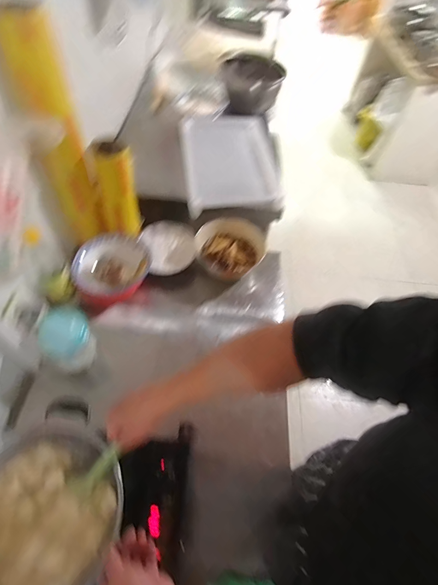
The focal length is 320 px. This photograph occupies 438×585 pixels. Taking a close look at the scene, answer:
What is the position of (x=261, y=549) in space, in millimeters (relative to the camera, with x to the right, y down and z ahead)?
(76, 461, 582)

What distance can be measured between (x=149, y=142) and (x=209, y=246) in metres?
0.637

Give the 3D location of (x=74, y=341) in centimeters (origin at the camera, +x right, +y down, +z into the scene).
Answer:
(-29.6, 10.1, 66.4)

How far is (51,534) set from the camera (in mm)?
489

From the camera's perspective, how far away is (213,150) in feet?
3.715

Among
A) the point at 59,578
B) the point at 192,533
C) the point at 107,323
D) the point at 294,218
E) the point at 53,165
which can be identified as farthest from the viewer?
the point at 294,218

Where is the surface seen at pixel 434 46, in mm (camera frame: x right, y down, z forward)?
(1369, -1564, 2063)

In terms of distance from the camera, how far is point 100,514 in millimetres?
508

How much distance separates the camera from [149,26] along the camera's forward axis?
4.467ft

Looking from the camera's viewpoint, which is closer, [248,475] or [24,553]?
[24,553]

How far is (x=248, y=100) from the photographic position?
1.255 m

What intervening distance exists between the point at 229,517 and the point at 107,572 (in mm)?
247

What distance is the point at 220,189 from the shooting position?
1.066 meters

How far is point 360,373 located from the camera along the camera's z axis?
30.6 cm

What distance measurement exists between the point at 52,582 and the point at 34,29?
0.859 meters

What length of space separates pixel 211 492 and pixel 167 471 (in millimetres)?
96

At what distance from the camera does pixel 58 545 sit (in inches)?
18.83

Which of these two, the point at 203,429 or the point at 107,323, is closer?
the point at 203,429

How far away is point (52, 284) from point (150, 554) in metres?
0.572

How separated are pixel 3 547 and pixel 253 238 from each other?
85.2 cm

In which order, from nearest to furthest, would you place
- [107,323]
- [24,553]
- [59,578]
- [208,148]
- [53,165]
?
[59,578], [24,553], [53,165], [107,323], [208,148]

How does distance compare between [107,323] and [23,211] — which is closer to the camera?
[23,211]

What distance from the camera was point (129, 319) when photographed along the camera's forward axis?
872 mm
